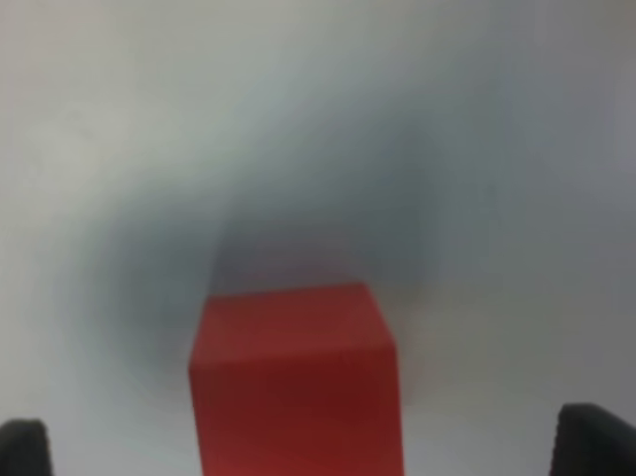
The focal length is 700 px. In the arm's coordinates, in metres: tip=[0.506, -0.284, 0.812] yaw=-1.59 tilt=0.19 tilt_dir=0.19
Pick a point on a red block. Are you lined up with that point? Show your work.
Red block: pixel (295, 377)
Going straight down, the gripper lands at: (284, 423)
Gap right in the picture: about 0.002 m
Gap up in the picture: about 0.009 m
Picture right, in the arm's axes = (cos(yaw), sin(yaw)) = (cos(-1.59), sin(-1.59)) = (-0.019, -1.000)
Picture up, in the arm's axes = (-sin(yaw), cos(yaw)) = (1.000, -0.019)
Move = gap right * picture right + gap up * picture up = 0.002 * (-0.019, -1.000) + 0.009 * (1.000, -0.019) = (0.009, -0.002) m
Goal = tip + move = (0.506, -0.284) + (0.009, -0.002) = (0.515, -0.286) m
Distance to move = sqrt(0.009^2 + (-0.002)^2) = 0.009 m
Lined up (within 0.02 m)? 0.009 < 0.02, so yes
